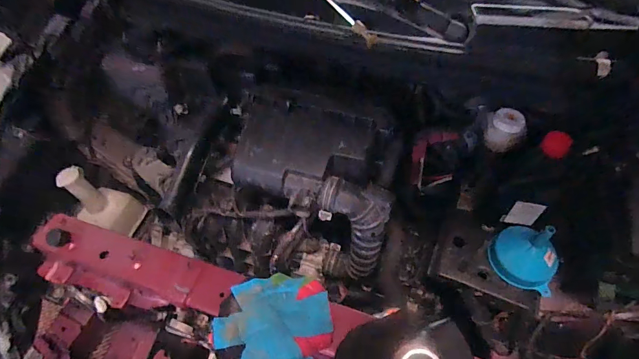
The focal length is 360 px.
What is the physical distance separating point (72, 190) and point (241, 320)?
1.768 ft

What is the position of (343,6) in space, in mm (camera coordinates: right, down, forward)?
(42, -312, 649)

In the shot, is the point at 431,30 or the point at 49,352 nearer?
the point at 431,30

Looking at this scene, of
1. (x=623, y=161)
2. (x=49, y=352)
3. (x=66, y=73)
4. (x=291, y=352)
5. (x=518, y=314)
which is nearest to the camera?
(x=291, y=352)

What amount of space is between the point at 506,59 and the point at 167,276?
73.3cm

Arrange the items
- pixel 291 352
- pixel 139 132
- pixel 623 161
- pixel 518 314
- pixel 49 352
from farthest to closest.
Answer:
pixel 139 132 > pixel 49 352 > pixel 518 314 > pixel 623 161 > pixel 291 352

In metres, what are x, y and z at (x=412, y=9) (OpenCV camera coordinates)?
(0.162, -0.297, 0.631)

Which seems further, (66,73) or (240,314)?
(66,73)

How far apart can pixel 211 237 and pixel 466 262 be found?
1.689 ft

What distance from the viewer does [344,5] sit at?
0.65 meters

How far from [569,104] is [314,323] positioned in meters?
0.59

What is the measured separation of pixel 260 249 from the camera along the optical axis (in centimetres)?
70.9

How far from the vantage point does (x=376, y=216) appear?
595mm

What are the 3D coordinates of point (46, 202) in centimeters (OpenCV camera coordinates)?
(-56.9, 4.8, 75.3)

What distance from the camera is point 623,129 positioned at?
1.992 feet

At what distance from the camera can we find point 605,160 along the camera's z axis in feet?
2.11

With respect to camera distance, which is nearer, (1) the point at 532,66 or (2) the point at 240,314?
(2) the point at 240,314

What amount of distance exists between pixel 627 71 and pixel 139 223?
103.4 centimetres

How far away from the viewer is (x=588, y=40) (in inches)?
23.63

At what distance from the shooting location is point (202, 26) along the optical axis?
3.176 ft

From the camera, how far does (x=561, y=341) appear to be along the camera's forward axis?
68.3 cm

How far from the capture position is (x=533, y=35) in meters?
0.66

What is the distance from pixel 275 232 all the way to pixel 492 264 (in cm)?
43.1
